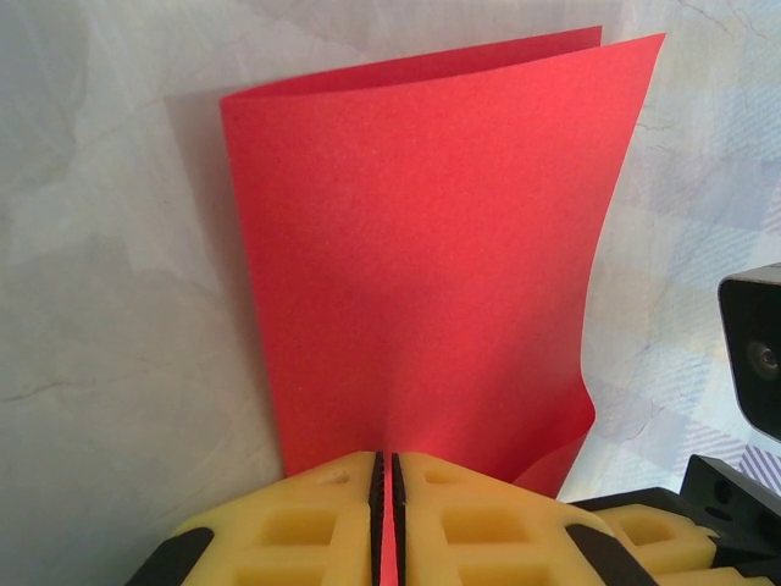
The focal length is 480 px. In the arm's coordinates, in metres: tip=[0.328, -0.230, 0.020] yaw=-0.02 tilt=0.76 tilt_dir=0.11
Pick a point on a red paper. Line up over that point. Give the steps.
Red paper: at (424, 195)
Where the gripper would land: (377, 468)
Offset right in the image ≈ 0.008 m
Offset up in the image ≈ 0.053 m
Image right, in the arm's axes = (cos(yaw), sin(yaw)) = (cos(-0.02), sin(-0.02)) = (1.000, -0.020)
Image up, in the arm's axes = (-sin(yaw), cos(yaw)) = (0.020, 1.000)
Move = offset right * image right + offset up * image up = 0.008 * (1.000, -0.020) + 0.053 * (0.020, 1.000) = (0.009, 0.053) m
Goal = tip + move = (0.328, -0.230) + (0.009, 0.053) = (0.337, -0.177) m
Distance to move = sqrt(0.009^2 + 0.053^2) = 0.054 m
Lined up before the move (within 0.02 m)? 0.054 >= 0.02, so no
